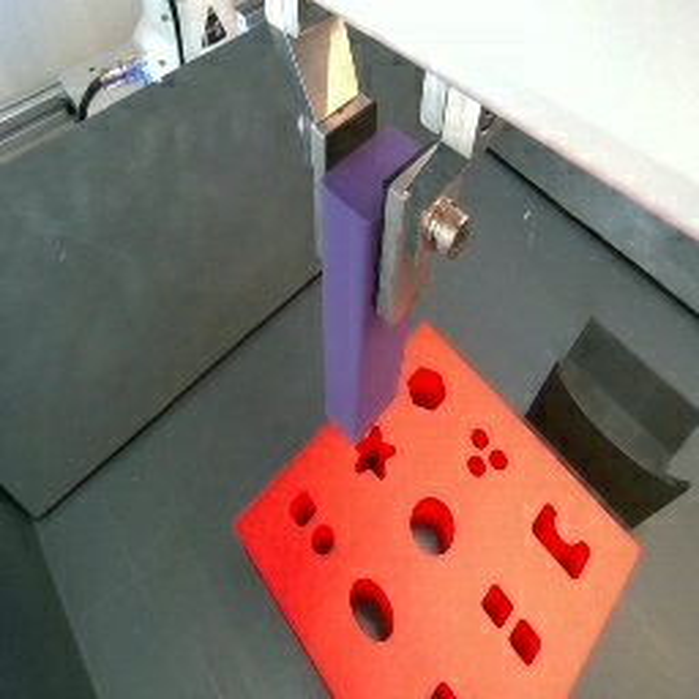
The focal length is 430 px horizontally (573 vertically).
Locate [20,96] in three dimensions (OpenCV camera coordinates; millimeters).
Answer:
(-503, -301, 665)

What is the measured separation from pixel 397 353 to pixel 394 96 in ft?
1.345

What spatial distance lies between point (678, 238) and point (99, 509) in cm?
65.3

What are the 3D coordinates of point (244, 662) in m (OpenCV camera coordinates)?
(-0.078, 0.186, 0.339)

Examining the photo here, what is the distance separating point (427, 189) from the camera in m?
0.109

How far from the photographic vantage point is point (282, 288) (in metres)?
0.489

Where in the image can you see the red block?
(438, 547)

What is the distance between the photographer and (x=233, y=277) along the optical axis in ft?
1.488

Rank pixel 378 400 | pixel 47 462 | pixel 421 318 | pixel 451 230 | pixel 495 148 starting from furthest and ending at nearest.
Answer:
pixel 495 148, pixel 421 318, pixel 47 462, pixel 378 400, pixel 451 230

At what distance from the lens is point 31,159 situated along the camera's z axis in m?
0.343

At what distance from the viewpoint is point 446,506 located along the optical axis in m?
0.346

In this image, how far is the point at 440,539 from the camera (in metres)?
0.364

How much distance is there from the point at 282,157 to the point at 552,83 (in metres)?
0.432

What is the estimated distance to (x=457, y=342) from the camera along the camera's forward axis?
474mm

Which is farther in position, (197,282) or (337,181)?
(197,282)

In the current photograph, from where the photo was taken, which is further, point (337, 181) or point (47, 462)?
point (47, 462)

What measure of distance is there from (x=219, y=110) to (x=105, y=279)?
0.164 metres

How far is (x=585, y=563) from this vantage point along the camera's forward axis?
328 mm
